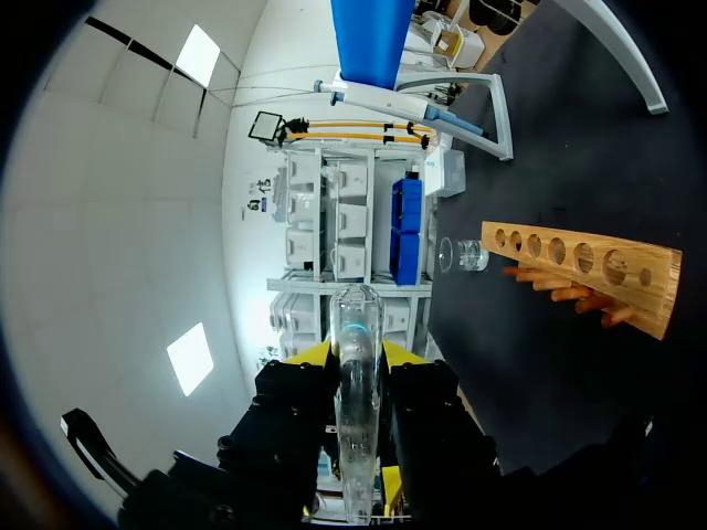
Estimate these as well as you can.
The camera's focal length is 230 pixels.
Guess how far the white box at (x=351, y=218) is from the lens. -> 1.74 m
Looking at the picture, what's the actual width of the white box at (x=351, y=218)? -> 0.23 m
